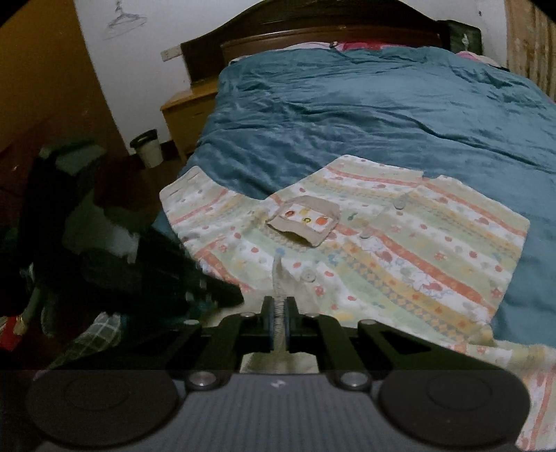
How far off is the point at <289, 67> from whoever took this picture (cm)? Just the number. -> 124.0
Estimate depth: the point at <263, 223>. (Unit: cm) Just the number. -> 33.2
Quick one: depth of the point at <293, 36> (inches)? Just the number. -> 55.7
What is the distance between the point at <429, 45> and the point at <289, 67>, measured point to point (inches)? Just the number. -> 50.9
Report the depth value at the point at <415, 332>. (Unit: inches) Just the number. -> 7.5
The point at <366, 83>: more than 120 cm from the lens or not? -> no
